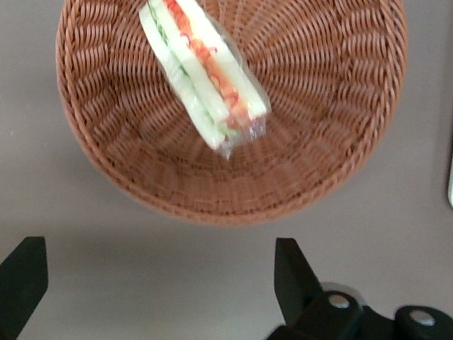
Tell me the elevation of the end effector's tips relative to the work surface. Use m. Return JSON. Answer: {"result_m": 0.237}
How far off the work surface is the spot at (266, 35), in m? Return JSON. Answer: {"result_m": 0.016}
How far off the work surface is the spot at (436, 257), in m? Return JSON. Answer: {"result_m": 0.000}
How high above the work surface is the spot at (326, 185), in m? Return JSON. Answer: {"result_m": 0.055}
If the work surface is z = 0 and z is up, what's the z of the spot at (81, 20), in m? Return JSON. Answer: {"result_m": 0.050}
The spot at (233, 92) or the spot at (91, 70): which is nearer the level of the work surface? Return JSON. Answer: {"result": "spot at (91, 70)"}
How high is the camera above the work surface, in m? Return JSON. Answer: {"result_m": 0.376}
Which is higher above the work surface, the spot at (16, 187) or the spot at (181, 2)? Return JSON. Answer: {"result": "spot at (181, 2)"}
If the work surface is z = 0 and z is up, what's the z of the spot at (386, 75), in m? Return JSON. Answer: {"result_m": 0.055}
